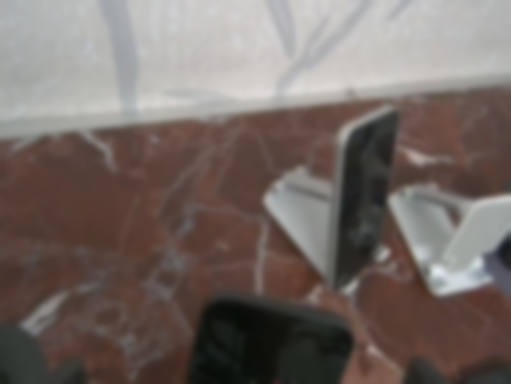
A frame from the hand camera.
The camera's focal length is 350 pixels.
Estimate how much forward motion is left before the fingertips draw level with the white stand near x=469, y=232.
200 millimetres
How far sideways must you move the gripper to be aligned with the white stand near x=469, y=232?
Right: 204 millimetres
